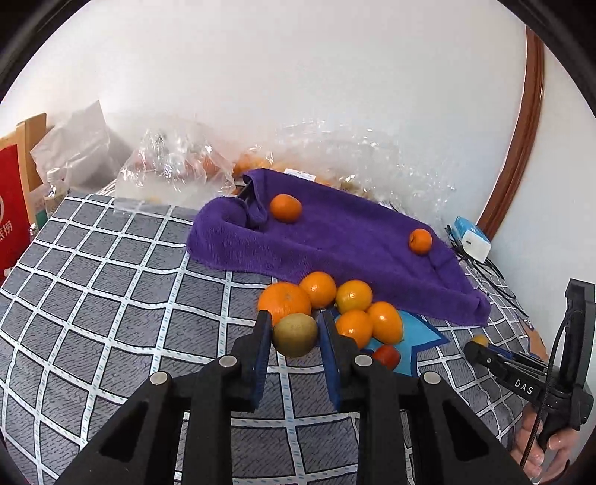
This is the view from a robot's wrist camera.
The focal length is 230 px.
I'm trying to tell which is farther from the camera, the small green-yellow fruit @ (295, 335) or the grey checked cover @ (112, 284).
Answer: the grey checked cover
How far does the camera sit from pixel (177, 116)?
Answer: 15.2 inches
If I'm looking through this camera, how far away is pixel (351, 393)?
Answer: 2.6 inches
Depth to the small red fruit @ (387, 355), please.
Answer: 6.0 inches
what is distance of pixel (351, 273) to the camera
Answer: 8.0 inches
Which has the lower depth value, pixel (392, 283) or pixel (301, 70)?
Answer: pixel (392, 283)
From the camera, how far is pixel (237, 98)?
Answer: 15.0 inches
